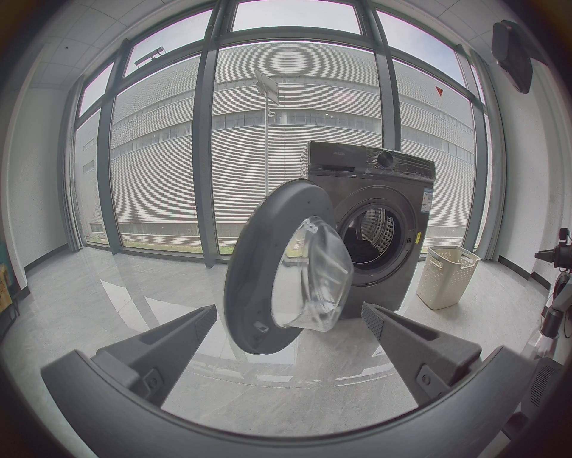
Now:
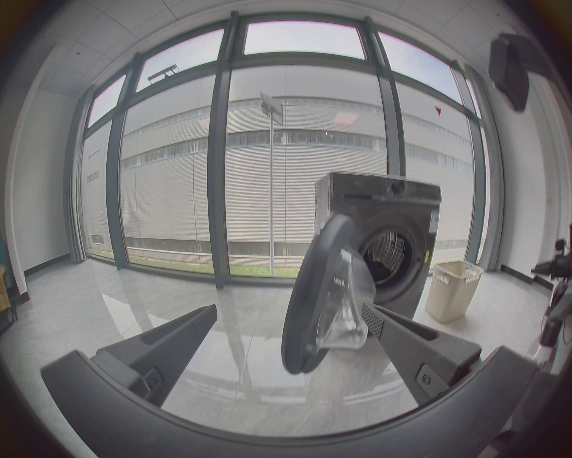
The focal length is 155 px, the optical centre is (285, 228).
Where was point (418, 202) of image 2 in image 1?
[408, 178]
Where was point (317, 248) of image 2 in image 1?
[262, 214]
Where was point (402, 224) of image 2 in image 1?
[390, 200]
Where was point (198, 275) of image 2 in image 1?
[188, 255]
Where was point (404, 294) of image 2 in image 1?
[393, 276]
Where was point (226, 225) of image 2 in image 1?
[216, 206]
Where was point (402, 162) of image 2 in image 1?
[397, 142]
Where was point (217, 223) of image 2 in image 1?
[204, 202]
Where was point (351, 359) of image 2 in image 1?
[333, 342]
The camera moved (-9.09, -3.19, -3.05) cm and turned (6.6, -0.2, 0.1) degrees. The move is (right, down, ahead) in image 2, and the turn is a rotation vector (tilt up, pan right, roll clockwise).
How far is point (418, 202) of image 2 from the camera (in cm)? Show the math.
Same point in image 1: (408, 178)
Lens distortion: too large to triangulate
Depth by eye ≈ 54.6 cm
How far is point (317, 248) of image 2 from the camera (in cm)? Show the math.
Same point in image 1: (262, 214)
Lens distortion: small
With the camera's turn undone = (262, 214) rotated by (-6.6, 0.2, -0.1) degrees = (263, 232)
Disparity in x = 263 - 317 = -54 px
Pixels from centre = 263 - 285 = -22 px
Depth = (focal length * move right - pixels from centre * move ahead) / disparity = (155 * (-9.09) - (-22) * (-3.05)) / (-54) = (-1408.95 - 67.1) / (-54) = -1476.05 / (-54) = 27.3 cm
